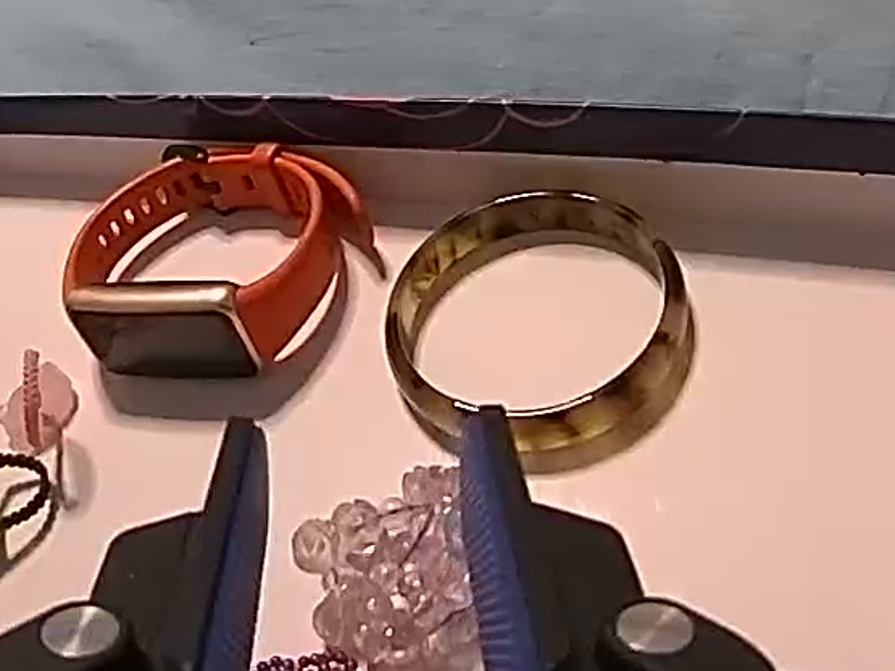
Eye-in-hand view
Operator: For horizontal centring in the photo, must the shallow white-lined tray located at 829,487 travel left or right?
Robot: Left
Operator: Is the orange watch too wide for a 3 centimetres grip? (yes/no)
Robot: Yes
Operator: In the wrist camera image, which vertical direction is the orange watch from the shallow white-lined tray located at 829,487? Reply with down or up.
Robot: Up
Operator: Toward the shallow white-lined tray located at 829,487: must the orange watch shift left or right in the frame?
Robot: Right
